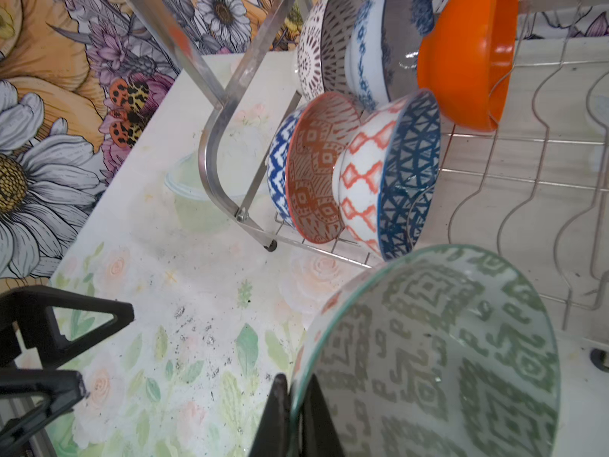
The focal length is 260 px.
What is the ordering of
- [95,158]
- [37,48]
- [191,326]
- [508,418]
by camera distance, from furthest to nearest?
[95,158]
[37,48]
[191,326]
[508,418]

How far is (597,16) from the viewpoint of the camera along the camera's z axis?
29.7 cm

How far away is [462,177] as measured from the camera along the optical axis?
28.1 centimetres

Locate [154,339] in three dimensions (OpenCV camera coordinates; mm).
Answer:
(-213, 147, 346)

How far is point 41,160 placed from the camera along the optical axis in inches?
19.54

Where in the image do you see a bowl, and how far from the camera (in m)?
(451,356), 0.134 m

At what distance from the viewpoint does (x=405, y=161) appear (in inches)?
9.35

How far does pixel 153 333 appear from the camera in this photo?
351mm

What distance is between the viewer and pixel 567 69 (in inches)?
11.35

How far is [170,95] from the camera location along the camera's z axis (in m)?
0.60

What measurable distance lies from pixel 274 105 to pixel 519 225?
0.37 meters

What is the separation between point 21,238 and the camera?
1.623 feet

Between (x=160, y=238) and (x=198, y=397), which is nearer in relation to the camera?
(x=198, y=397)

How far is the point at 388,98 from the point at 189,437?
385mm

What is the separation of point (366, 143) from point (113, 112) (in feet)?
2.16

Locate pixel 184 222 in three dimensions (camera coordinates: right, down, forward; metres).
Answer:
(-0.201, -0.007, 0.416)

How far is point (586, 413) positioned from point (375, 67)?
283 mm

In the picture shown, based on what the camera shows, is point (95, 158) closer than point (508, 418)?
No
